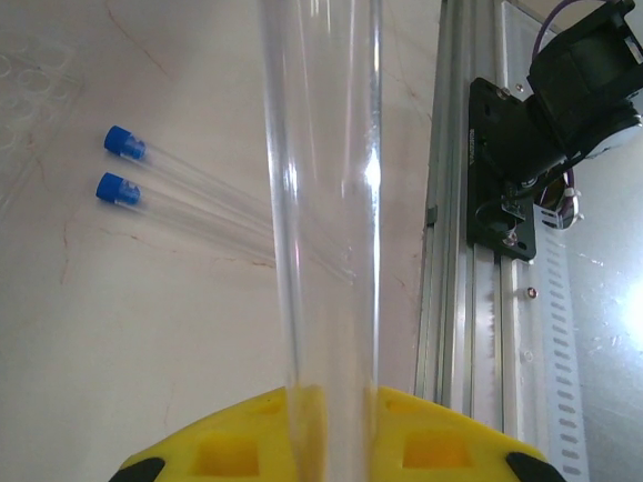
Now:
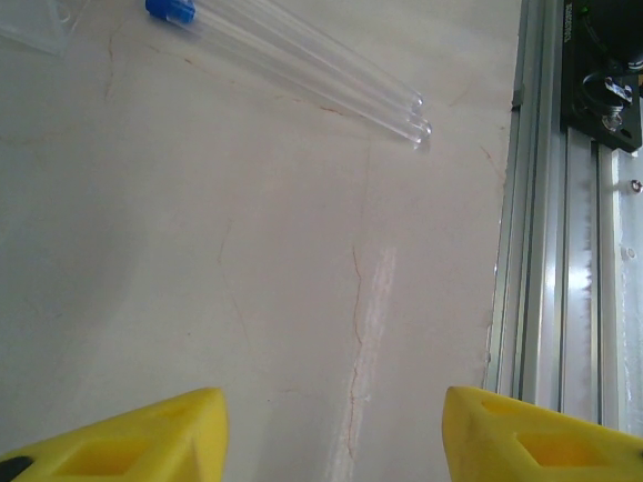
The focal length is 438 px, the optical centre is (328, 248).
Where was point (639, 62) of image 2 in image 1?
[530, 181]
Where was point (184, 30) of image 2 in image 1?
[131, 210]
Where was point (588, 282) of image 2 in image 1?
[492, 388]
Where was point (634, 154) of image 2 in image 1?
[530, 262]
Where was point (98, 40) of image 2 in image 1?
[53, 231]
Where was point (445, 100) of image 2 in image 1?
[364, 238]
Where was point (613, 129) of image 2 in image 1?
[511, 244]
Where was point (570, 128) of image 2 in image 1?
[475, 243]
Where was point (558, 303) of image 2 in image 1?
[465, 413]
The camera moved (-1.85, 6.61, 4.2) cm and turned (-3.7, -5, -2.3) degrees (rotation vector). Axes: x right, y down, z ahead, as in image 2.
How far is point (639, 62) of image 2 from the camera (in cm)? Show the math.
In image 1: (530, 181)
Lens distortion: small
With the camera's turn undone = (530, 181) rotated by (3.7, 5, 2.3) degrees = (585, 157)
Parallax in y = 157 - 62 = 95 px
Pixels from centre = 157 - 248 = -91 px
Depth = (focal length * move down - pixels from centre * move ahead) / parallax = (438 * 6.61 - (-91) * 4.2) / 95 = (2895.18 - (-382.2)) / 95 = 3277.38 / 95 = 34.5 cm
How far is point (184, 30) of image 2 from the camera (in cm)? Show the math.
In image 1: (131, 210)
Lens distortion: small
With the camera's turn undone = (131, 210) rotated by (3.7, 5, 2.3) degrees = (176, 176)
Parallax in y = 176 - 30 = 146 px
Pixels from centre = 176 - 248 = -72 px
Depth = (focal length * move down - pixels from centre * move ahead) / parallax = (438 * 6.61 - (-72) * 4.2) / 146 = (2895.18 - (-302.4)) / 146 = 3197.58 / 146 = 21.9 cm
